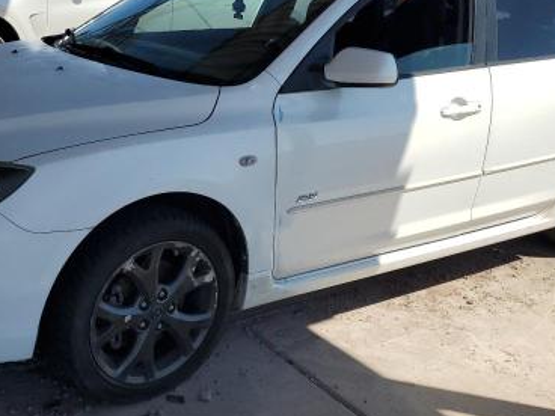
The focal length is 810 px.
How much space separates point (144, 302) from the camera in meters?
3.06

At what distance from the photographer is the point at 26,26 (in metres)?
6.36

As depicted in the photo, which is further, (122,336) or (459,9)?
(459,9)

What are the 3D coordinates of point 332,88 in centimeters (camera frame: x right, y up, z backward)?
(23, 51, -343)

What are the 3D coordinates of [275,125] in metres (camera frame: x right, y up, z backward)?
(-0.01, 0.33, -3.26)

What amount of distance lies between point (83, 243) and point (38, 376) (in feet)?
2.58

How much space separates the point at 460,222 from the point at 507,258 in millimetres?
1080

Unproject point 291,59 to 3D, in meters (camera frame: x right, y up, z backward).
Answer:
(0.06, 0.61, -3.36)

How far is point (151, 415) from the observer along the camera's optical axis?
123 inches

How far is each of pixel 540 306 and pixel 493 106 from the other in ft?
3.84

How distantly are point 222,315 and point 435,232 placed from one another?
4.20ft

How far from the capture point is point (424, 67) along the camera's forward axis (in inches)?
151

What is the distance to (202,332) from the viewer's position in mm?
3292

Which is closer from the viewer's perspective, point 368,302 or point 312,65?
point 312,65

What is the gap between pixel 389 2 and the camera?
12.1ft

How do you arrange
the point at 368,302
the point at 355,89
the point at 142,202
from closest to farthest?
1. the point at 142,202
2. the point at 355,89
3. the point at 368,302

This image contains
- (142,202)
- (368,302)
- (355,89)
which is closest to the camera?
(142,202)

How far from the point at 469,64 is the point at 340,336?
146cm

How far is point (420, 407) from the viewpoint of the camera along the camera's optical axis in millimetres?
3398

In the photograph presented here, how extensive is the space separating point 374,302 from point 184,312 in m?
1.35

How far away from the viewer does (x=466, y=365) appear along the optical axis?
3.78 meters

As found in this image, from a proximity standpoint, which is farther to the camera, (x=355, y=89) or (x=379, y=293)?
(x=379, y=293)

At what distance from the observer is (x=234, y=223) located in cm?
325
